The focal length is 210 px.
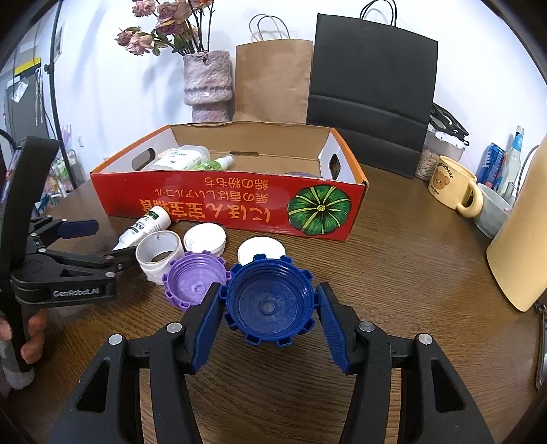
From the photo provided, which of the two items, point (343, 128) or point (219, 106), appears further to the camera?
point (219, 106)

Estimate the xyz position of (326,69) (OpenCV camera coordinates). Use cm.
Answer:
(10.9, -31.6, 30.8)

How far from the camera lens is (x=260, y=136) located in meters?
0.36

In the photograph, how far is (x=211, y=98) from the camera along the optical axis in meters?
0.42

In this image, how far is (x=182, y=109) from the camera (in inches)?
22.79

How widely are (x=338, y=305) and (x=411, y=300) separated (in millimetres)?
123

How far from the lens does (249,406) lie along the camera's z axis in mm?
97

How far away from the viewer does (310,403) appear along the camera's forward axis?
0.10 m

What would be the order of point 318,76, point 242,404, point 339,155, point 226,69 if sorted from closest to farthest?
point 242,404, point 339,155, point 318,76, point 226,69

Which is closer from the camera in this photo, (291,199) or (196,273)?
(196,273)

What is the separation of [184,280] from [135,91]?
0.88 m

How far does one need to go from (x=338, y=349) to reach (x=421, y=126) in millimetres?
434

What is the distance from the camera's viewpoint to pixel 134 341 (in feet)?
0.21

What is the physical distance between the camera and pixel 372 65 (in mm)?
269

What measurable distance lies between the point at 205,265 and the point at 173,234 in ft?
0.15

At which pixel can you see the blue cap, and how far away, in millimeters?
[269,301], 115 millimeters

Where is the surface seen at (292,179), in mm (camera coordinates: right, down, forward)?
(18, -43, 170)

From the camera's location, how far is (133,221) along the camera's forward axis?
22.6cm
